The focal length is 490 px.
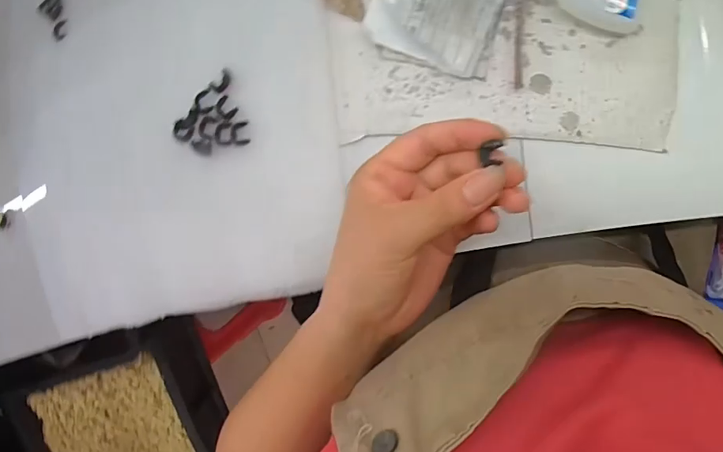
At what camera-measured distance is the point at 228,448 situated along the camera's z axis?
0.326 metres

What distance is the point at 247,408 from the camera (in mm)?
319

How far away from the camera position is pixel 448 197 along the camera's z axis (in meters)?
0.222

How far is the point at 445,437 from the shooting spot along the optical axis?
181 millimetres
